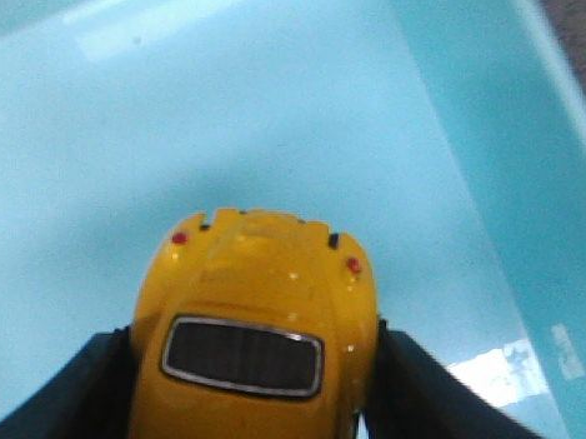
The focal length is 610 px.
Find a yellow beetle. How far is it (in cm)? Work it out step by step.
Pixel: (254, 334)
Edge pixels: (138, 380), (363, 396)
Apparent span = sqrt((363 - 138)^2 + (396 - 380)^2) = 226 px
Physical span ≈ 4.0 cm
Depth = focal length * physical span / apparent span = 610 * 4.0 / 226 = 10.8 cm
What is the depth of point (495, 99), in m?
0.19
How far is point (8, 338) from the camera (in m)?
0.28
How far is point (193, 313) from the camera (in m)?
0.10
